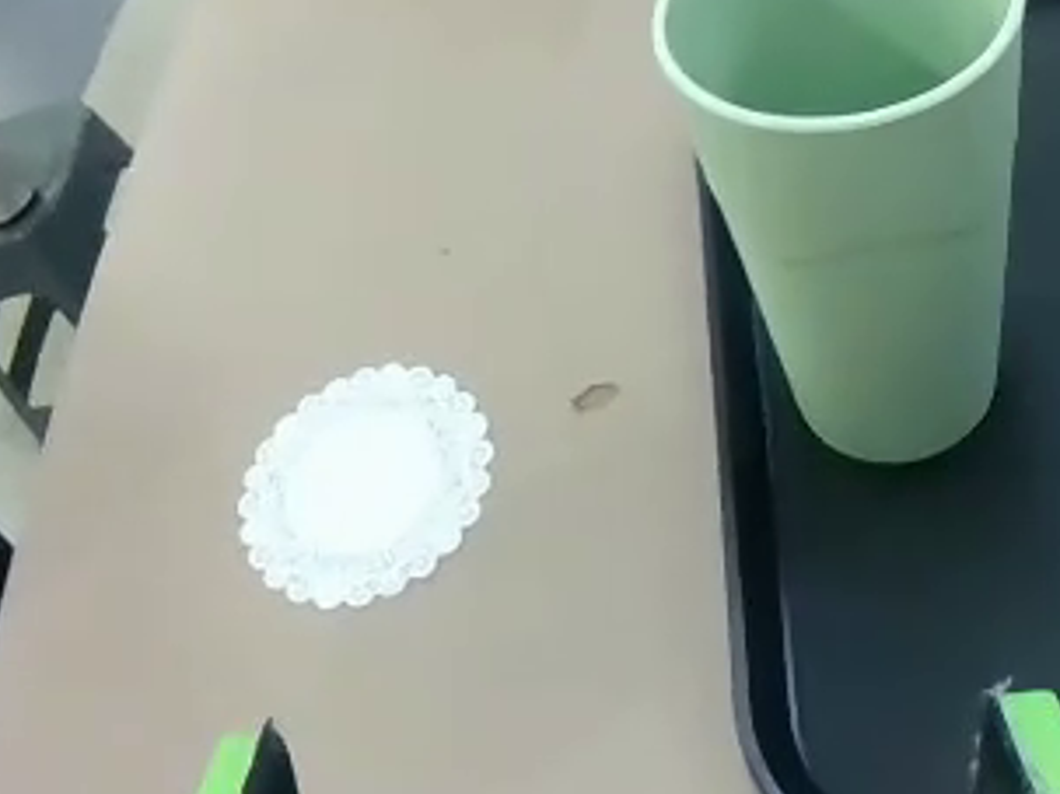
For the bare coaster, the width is 10 centimetres.
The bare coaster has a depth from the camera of 44 centimetres.
